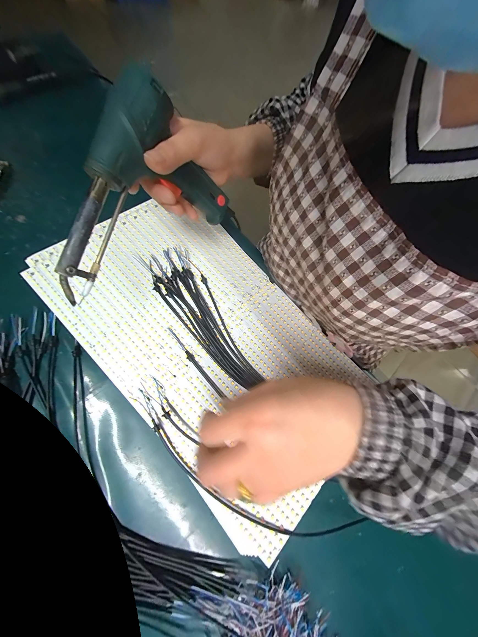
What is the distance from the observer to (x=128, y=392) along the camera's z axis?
232 millimetres

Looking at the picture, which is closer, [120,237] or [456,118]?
[456,118]

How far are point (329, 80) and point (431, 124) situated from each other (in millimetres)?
84

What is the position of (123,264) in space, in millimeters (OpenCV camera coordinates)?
(-153, -72, 276)

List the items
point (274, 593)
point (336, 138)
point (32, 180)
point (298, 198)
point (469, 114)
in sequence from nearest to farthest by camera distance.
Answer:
point (469, 114) → point (336, 138) → point (298, 198) → point (274, 593) → point (32, 180)

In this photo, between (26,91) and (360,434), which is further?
(26,91)

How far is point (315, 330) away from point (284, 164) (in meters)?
0.201

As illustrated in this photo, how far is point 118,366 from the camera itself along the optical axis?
236 millimetres

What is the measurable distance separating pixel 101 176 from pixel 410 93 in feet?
0.705

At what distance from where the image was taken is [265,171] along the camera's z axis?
0.301 metres

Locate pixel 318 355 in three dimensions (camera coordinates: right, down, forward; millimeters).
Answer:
(110, 51, 285)

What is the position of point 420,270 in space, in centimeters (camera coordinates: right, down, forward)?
(11.9, -3.1, 13.5)

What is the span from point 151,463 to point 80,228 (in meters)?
0.251

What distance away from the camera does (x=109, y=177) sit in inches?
6.67

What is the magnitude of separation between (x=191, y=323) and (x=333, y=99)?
0.794 ft

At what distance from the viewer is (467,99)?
108mm

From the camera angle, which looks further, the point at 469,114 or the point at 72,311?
the point at 72,311

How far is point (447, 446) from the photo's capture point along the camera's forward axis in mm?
140

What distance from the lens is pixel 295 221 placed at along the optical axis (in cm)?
19.6

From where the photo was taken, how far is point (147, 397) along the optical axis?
0.233 metres

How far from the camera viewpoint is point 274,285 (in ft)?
1.007

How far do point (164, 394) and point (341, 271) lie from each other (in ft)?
0.727

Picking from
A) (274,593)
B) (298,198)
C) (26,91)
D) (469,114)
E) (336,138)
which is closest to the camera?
(469,114)
